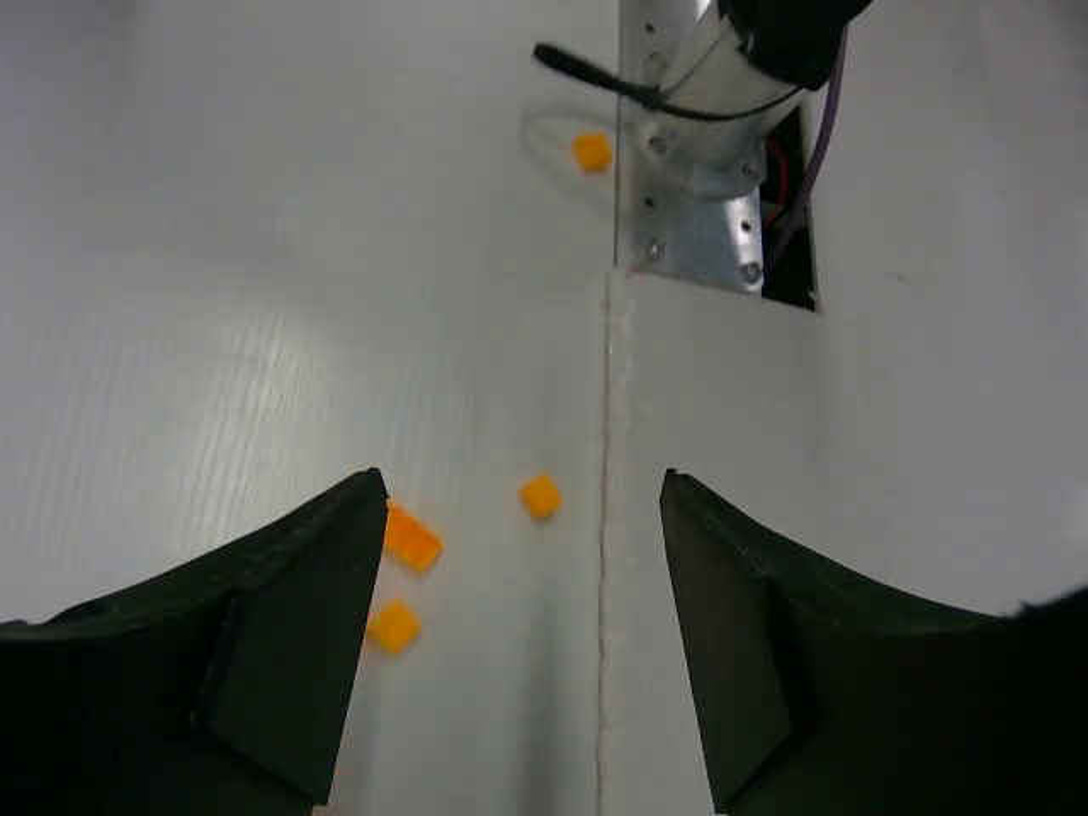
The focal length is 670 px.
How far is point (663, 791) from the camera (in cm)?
27.9
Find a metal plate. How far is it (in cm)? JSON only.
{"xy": [670, 233], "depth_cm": 35.7}
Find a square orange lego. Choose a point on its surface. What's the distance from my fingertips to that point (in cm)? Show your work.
Where the fingertips would meet: pixel (520, 491), depth: about 14.9 cm
Square orange lego: pixel (395, 628), depth: about 26.3 cm
Ahead = object depth - fingertip depth = 26.3 - 14.9 = 11.4 cm
Right of the fingertips: about -5.5 cm
Down from the fingertips: about 6.8 cm
Total distance = sqrt(ahead^2 + right^2 + down^2) = sqrt(11.4^2 + (-5.5)^2 + 6.8^2) = 14.4 cm
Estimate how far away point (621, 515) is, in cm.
30.7
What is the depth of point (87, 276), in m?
0.264
